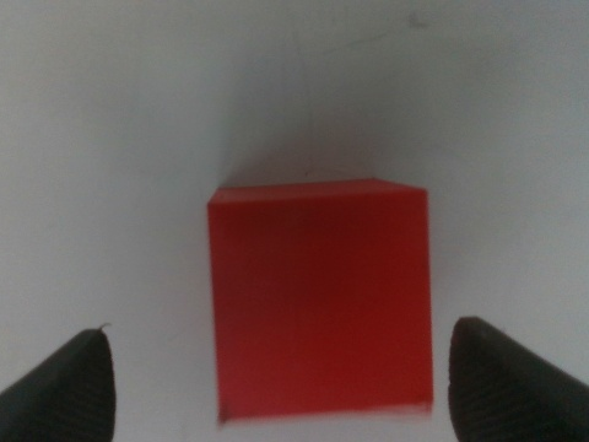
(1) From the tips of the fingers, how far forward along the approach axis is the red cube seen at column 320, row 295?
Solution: 0.008 m.
